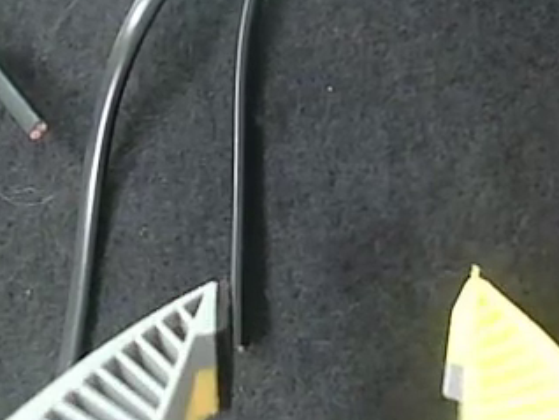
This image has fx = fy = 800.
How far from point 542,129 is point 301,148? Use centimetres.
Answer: It comes to 4.3 centimetres.
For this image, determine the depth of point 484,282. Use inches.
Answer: Roughly 5.2 inches from the viewpoint.
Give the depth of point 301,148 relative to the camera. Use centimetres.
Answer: The camera is 15.0 centimetres from point 301,148.
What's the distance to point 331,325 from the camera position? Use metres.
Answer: Around 0.145 metres.
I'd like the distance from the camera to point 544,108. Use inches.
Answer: Somewhere near 5.4 inches.
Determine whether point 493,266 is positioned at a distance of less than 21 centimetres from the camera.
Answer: Yes.
